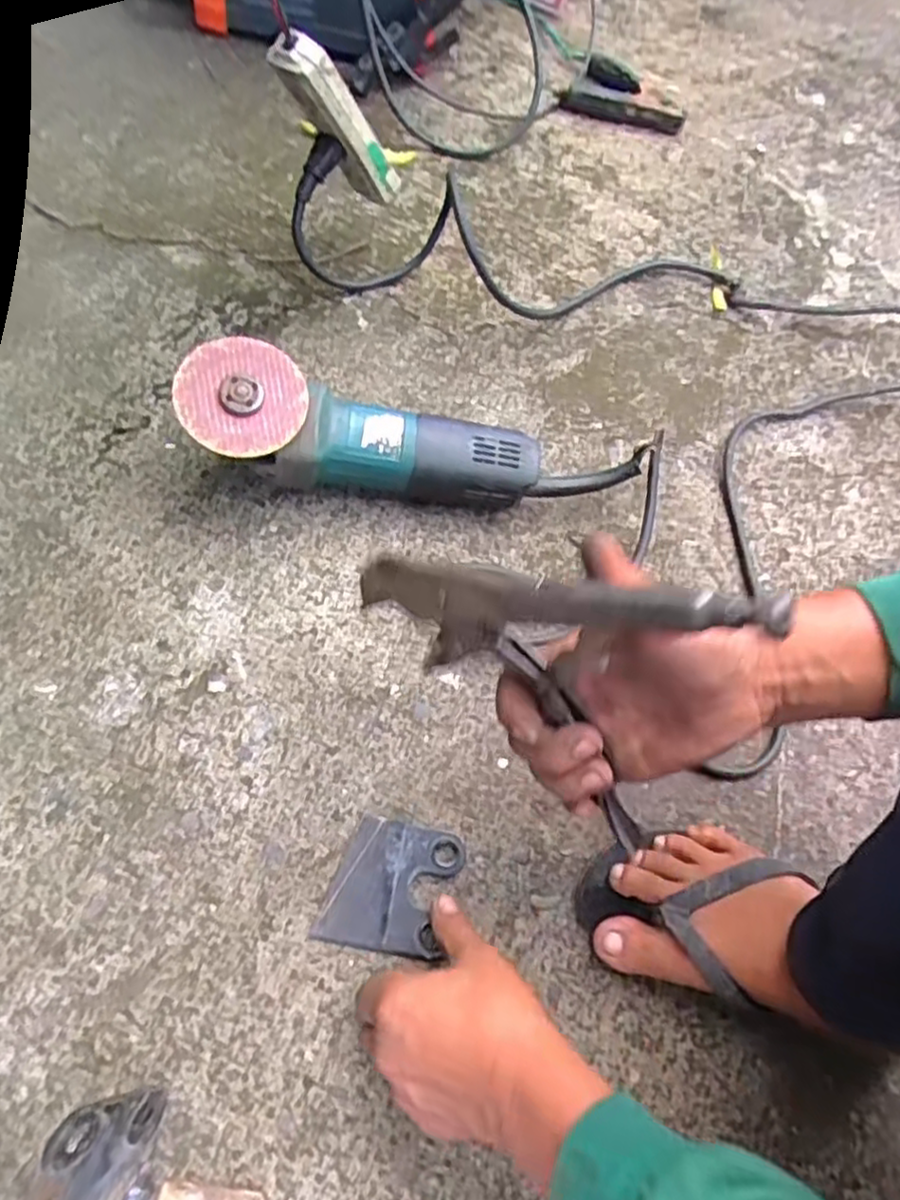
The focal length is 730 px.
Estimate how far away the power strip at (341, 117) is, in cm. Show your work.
Edges: (281, 33), (392, 199)
Physical size ≈ 15.4 cm
Apparent size = sqrt((392 - 281)^2 + (199 - 33)^2) = 200 px
Depth = focal length * physical size / apparent size = 730 * 15.4 / 200 = 56.2 cm
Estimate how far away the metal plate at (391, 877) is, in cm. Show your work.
Edges: (406, 822), (374, 953)
Physical size ≈ 9.1 cm
Apparent size = sqrt((406 - 374)^2 + (953 - 822)^2) = 135 px
Depth = focal length * physical size / apparent size = 730 * 9.1 / 135 = 49.2 cm
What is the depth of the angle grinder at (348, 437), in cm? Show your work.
Edges: (174, 373), (522, 498)
Physical size ≈ 27.8 cm
Apparent size = sqrt((522 - 174)^2 + (498 - 373)^2) = 370 px
Depth = focal length * physical size / apparent size = 730 * 27.8 / 370 = 54.8 cm
